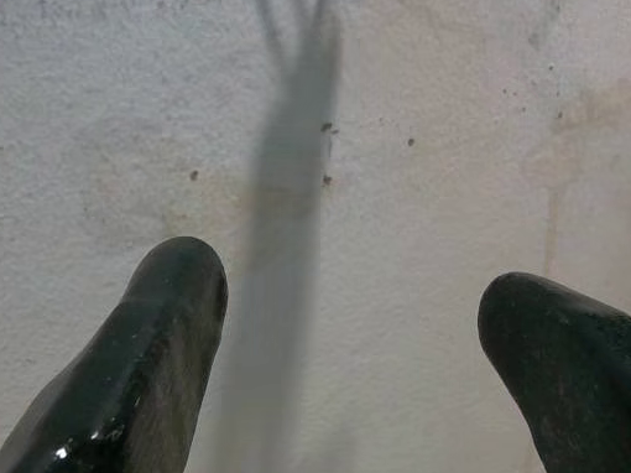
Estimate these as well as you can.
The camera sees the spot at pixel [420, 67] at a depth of 0.271 meters.
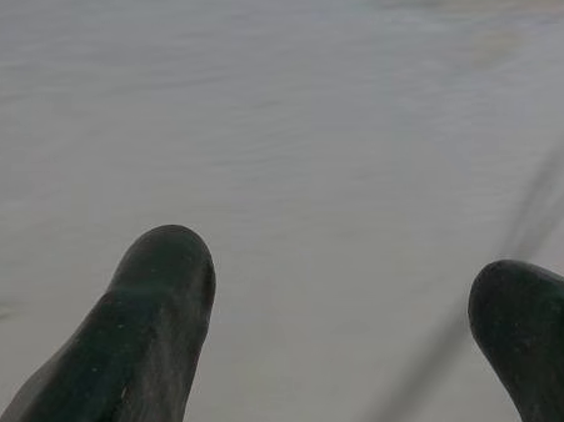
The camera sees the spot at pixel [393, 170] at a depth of 0.265 meters.
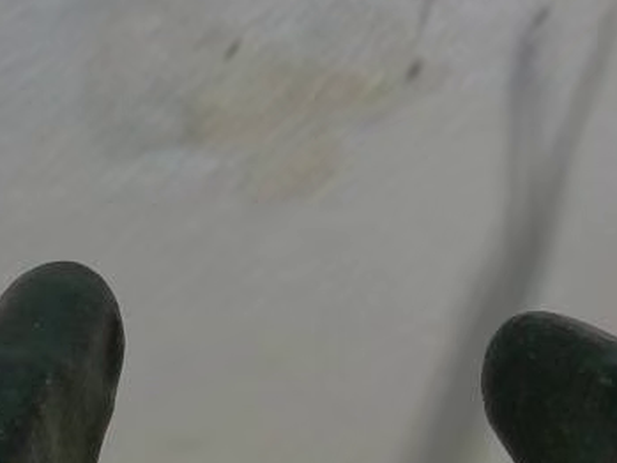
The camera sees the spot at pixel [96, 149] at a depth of 0.226 meters.
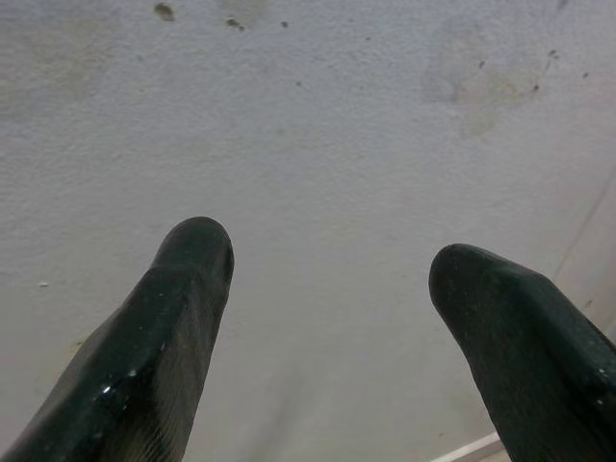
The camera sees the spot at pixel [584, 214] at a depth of 0.445 meters.
